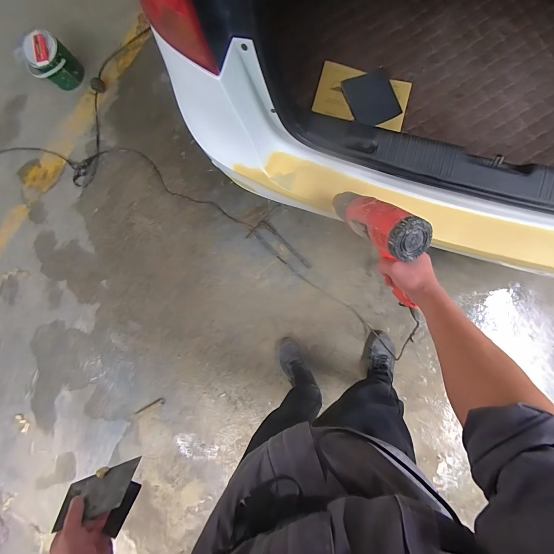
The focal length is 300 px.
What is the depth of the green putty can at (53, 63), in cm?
131.8
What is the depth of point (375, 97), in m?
0.764
